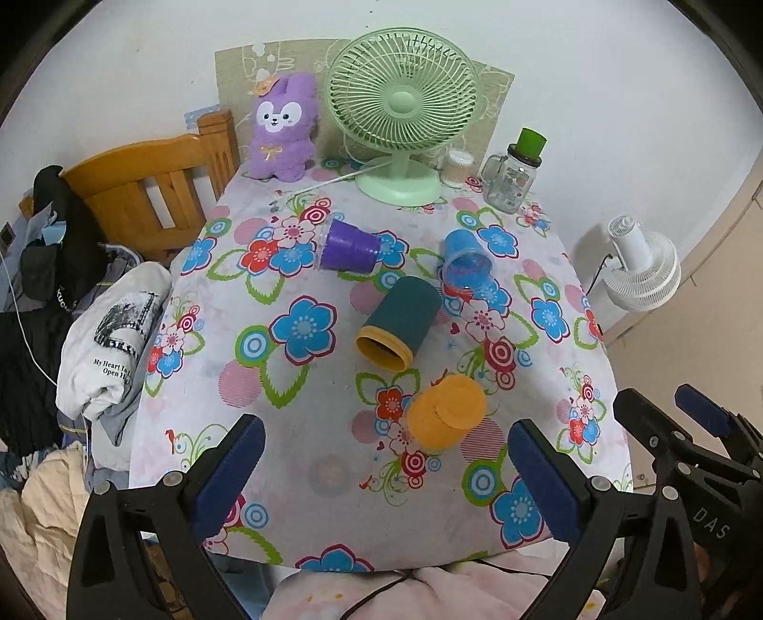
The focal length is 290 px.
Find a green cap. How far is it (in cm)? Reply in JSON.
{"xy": [531, 144], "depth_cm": 41.4}
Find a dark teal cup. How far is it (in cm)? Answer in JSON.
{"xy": [401, 322], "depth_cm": 31.8}
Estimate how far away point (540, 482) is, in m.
0.08
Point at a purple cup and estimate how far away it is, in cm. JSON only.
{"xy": [351, 245], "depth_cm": 36.5}
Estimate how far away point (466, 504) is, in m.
0.28
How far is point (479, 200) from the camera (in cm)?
56.1
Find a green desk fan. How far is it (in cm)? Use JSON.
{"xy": [402, 111], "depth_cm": 31.3}
